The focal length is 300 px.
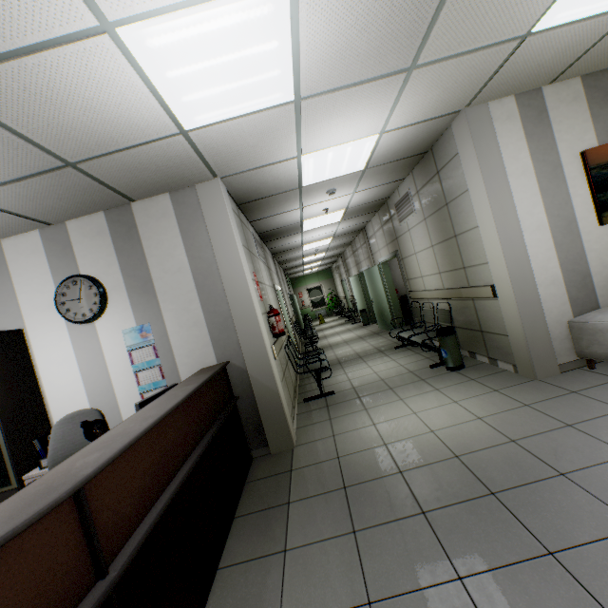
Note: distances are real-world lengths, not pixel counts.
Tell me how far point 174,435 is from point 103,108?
230 centimetres

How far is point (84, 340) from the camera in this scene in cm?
361

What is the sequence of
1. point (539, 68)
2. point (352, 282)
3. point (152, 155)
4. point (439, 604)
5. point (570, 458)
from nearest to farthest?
point (439, 604)
point (570, 458)
point (152, 155)
point (539, 68)
point (352, 282)

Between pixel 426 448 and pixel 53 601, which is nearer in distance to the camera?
pixel 53 601

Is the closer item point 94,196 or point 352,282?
point 94,196

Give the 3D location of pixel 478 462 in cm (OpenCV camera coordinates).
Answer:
(142, 129, 247)

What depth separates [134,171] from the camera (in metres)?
2.94

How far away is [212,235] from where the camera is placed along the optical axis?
11.7 ft

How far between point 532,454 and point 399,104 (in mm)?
3372

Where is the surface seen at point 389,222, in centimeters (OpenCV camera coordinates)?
(200, -191, 714)

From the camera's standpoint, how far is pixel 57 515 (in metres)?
1.16

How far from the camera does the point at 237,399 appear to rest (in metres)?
3.48

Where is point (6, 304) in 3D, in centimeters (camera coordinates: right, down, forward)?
(-353, 1, 361)

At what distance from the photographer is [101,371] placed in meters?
3.62

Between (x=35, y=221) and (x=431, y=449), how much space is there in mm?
4770

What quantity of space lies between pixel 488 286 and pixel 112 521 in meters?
4.33

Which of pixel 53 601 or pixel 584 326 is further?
pixel 584 326

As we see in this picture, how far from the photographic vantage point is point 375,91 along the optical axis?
2.75 m

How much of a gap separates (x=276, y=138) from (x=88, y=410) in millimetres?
3283

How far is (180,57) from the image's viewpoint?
1864mm

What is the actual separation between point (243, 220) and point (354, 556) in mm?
4396

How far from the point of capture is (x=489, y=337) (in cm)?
434

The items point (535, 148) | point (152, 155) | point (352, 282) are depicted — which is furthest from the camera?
point (352, 282)
